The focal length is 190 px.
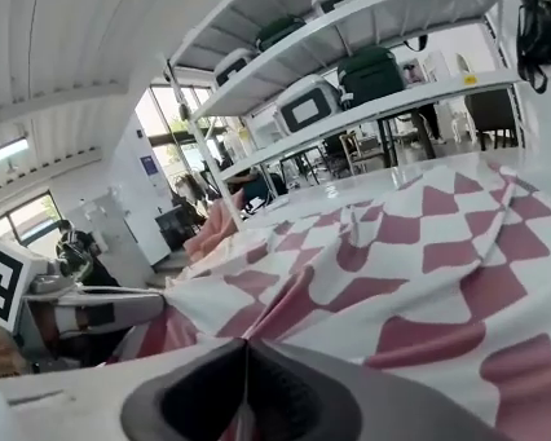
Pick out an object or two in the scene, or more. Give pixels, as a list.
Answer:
- tablecloth (455, 261)

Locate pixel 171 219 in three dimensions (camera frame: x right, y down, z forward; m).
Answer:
(-2.029, -0.057, 3.461)

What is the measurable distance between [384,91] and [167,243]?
379.6 centimetres

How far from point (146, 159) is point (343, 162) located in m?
3.977

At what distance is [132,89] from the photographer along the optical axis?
179.5 centimetres

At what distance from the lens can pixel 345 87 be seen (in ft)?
2.647

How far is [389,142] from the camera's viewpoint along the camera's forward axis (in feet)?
5.745

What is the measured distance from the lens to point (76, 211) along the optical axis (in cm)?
203.8

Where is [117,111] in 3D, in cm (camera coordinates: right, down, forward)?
(-211.5, -159.4, 200.7)

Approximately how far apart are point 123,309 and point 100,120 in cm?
342.9

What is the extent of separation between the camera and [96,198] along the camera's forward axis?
92.11 inches

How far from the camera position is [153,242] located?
10.423ft

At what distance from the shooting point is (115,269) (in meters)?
2.334

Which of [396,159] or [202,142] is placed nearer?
[202,142]

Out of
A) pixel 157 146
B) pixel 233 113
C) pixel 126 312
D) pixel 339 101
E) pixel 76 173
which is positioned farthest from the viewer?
pixel 157 146

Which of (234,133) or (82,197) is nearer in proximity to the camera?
(234,133)

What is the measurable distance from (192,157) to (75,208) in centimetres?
293.1

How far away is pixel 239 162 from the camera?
1.118 meters
